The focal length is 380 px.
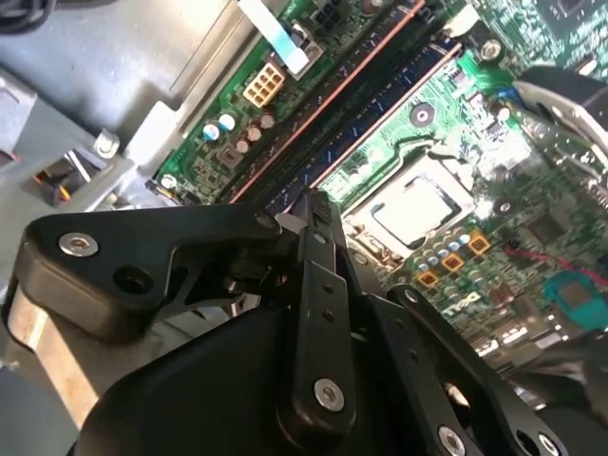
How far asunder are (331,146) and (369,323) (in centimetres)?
10.5

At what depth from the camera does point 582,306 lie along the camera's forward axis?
219mm

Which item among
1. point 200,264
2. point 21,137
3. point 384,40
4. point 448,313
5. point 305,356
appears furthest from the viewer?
point 448,313

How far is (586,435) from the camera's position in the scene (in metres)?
0.170

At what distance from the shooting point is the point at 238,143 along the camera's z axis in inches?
7.24

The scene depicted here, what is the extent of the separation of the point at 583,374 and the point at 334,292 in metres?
0.171

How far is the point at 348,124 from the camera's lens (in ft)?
0.577

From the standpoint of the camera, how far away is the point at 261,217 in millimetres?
115

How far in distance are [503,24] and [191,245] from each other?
0.165m

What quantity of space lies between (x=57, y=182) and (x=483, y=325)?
11.08 inches

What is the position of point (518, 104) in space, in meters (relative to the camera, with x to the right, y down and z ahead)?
(0.095, -0.054, 0.164)

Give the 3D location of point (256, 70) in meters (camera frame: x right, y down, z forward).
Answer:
(-0.022, -0.073, 0.175)

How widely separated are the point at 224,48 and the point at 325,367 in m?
0.166

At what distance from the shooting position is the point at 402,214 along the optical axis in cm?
21.1

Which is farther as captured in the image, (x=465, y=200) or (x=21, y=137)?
(x=465, y=200)

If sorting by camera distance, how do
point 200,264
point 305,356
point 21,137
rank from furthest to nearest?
point 21,137 > point 200,264 > point 305,356

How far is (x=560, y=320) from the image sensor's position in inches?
8.73

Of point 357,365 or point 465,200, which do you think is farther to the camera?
point 465,200

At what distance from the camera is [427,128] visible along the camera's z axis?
18.9cm

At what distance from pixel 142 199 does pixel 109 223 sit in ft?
0.527

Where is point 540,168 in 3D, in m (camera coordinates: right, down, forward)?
(0.126, -0.031, 0.199)

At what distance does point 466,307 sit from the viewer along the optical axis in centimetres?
25.6

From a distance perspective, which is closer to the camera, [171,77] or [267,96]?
[267,96]
